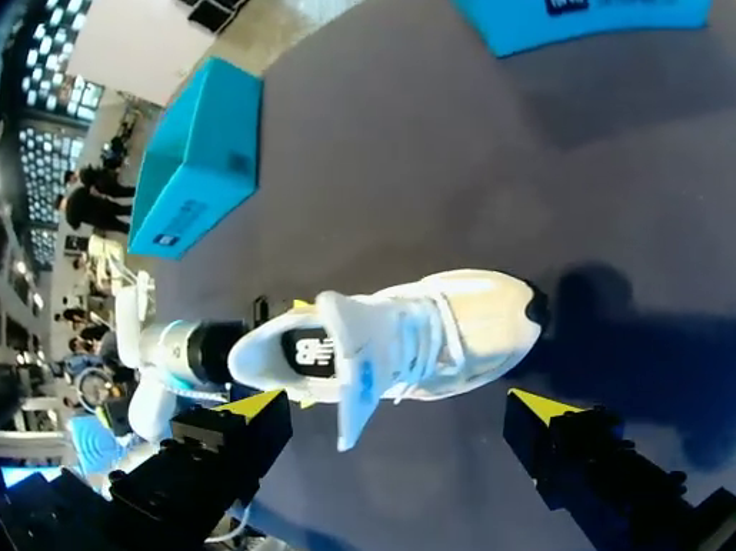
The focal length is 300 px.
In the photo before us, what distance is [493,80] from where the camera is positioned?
0.26 metres

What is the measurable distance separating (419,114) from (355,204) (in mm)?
132

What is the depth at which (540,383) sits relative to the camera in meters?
0.22

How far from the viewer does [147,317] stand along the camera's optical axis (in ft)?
6.63

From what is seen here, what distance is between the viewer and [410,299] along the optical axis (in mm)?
210

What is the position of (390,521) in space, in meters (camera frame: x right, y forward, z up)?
(0.019, 0.283, -0.308)

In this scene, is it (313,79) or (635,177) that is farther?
(313,79)

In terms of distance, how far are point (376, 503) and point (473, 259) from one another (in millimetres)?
314

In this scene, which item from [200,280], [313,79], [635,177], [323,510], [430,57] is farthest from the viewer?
[200,280]

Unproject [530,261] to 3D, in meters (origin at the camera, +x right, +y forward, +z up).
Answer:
(0.142, 0.237, 0.013)

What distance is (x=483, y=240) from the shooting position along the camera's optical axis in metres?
0.26

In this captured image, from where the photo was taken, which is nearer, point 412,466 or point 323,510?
point 412,466

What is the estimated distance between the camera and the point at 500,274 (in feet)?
0.68

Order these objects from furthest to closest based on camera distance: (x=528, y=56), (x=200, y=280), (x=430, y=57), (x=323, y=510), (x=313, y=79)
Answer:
1. (x=200, y=280)
2. (x=313, y=79)
3. (x=323, y=510)
4. (x=430, y=57)
5. (x=528, y=56)

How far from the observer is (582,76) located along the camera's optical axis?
205 millimetres

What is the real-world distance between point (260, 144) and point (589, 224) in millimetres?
512

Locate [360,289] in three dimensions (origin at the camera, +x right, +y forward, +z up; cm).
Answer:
(-0.8, 33.2, -1.5)

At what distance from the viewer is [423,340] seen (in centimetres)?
19.0

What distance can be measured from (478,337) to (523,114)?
0.752 ft

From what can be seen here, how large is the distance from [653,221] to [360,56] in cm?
44.6

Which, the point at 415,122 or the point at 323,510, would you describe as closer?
the point at 415,122

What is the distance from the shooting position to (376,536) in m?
0.29

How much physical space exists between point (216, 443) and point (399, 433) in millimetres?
269
